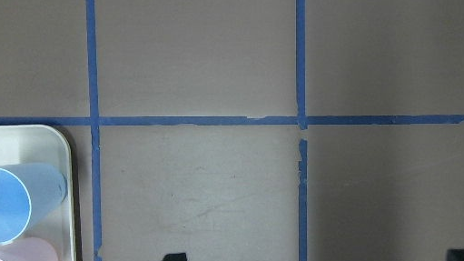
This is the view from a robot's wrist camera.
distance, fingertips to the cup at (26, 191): 0.374 m
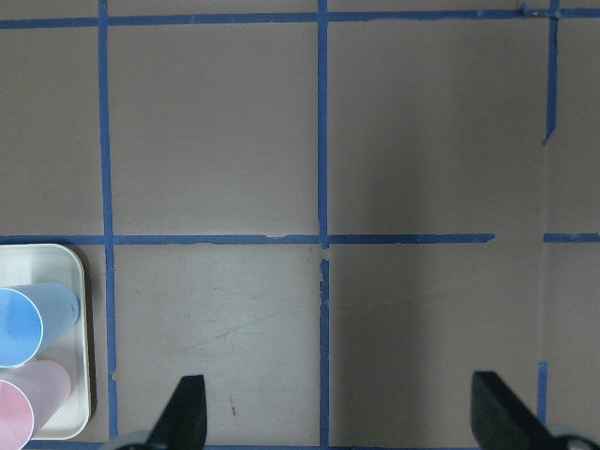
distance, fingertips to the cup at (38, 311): 0.371 m
